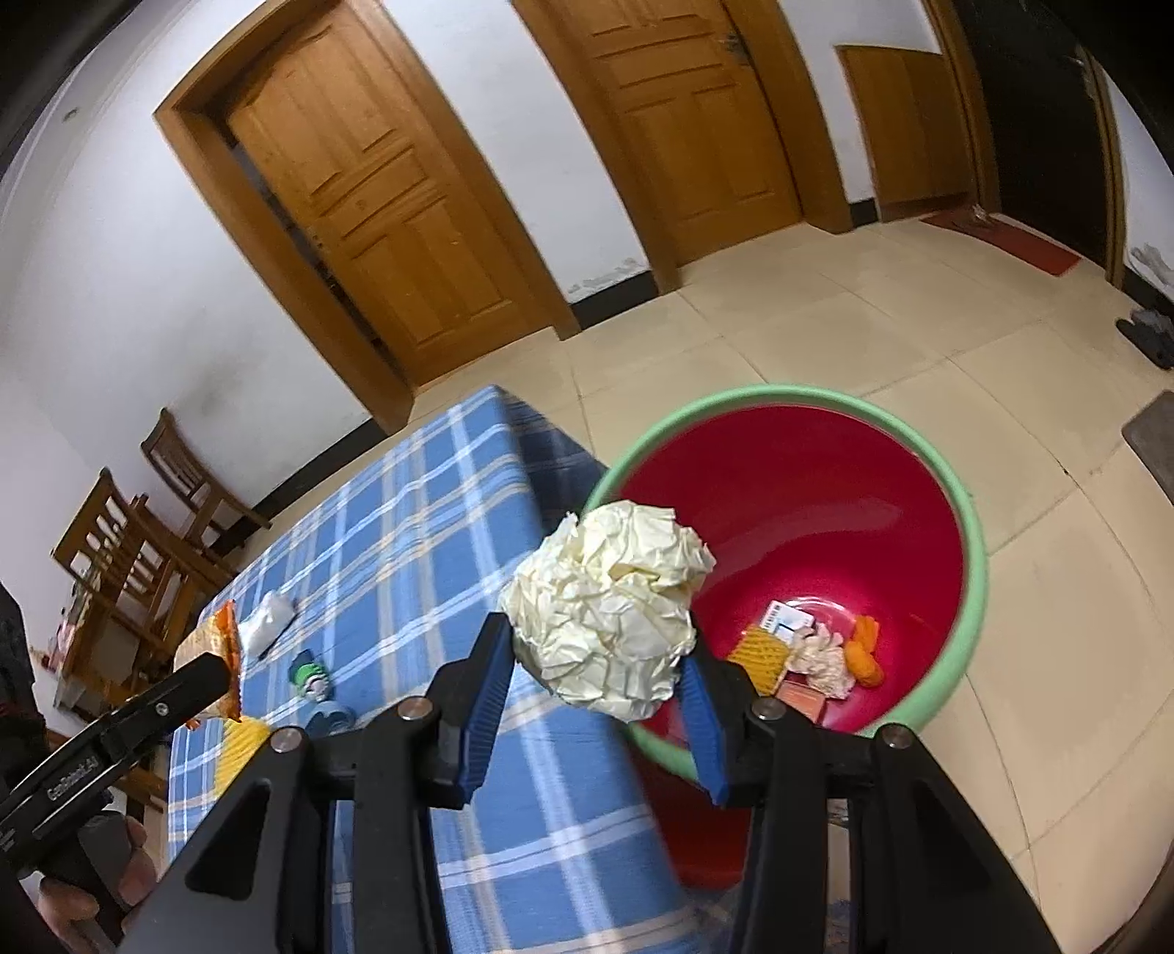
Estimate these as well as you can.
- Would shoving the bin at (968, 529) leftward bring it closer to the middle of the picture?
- Yes
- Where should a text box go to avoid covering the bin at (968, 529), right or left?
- Left
